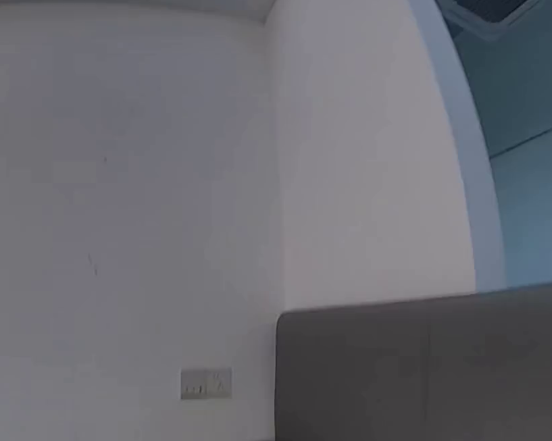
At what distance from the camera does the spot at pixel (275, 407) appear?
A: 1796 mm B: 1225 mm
B
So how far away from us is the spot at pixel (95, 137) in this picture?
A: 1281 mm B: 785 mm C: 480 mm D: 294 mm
A
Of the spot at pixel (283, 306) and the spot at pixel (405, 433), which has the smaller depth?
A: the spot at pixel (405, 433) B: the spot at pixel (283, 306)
A
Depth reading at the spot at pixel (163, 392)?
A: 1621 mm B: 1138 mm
B
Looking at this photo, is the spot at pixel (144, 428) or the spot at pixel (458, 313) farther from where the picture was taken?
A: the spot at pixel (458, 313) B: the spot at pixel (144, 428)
B
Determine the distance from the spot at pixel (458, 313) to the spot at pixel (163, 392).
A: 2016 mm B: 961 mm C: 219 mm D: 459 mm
B
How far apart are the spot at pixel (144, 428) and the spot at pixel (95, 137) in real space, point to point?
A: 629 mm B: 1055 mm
B
